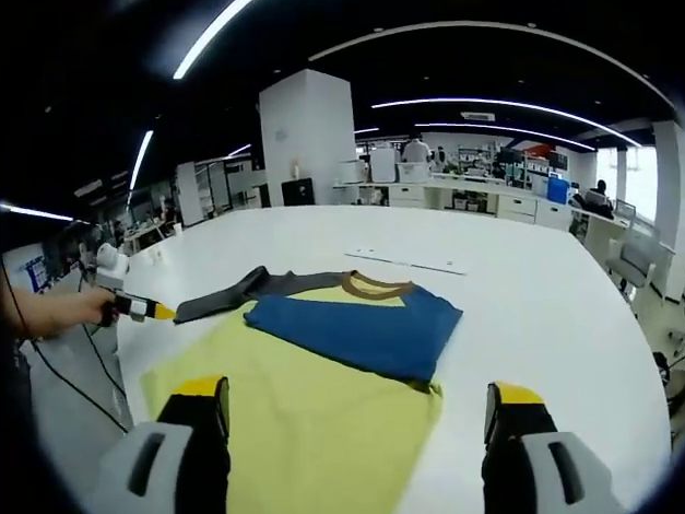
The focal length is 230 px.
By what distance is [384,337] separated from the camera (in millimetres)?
286

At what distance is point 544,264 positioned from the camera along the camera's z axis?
0.42 metres

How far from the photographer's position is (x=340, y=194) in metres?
3.02

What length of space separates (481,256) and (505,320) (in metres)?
0.26

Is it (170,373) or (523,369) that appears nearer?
(523,369)

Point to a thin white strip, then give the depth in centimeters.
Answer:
(408, 261), 51.1 centimeters

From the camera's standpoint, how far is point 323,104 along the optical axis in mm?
2669

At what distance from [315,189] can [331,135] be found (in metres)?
0.88

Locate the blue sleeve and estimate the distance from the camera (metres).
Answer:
(357, 329), 0.308 metres

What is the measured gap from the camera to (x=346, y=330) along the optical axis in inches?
12.08

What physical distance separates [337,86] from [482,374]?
146.55 inches

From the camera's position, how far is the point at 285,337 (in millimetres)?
305

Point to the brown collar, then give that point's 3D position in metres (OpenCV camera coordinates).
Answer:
[376,284], at (0.063, 0.051, 0.421)

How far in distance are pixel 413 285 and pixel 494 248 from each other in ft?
1.08

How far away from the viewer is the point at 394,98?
4.02 metres

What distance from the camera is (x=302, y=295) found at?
41.6cm

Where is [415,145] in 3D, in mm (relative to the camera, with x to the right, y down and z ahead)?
(1387, -2195, 3984)

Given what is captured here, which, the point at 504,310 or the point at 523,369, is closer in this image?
the point at 523,369

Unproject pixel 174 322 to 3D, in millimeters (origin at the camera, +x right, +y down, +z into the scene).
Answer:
(-348, 123, 368)

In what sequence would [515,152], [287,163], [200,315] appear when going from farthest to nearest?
[515,152]
[287,163]
[200,315]
